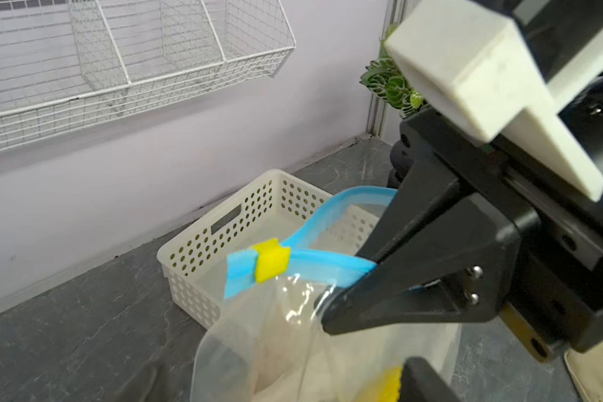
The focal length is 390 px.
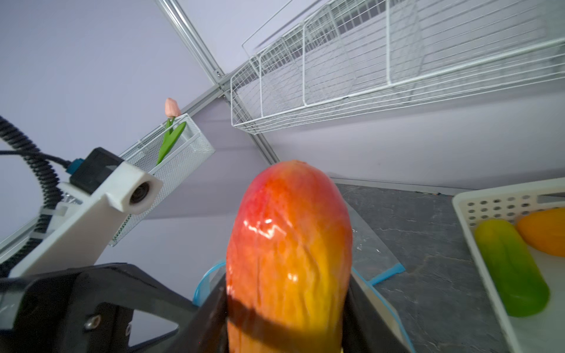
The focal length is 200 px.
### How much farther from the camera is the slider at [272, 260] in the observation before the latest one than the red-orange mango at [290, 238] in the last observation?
2.8 in

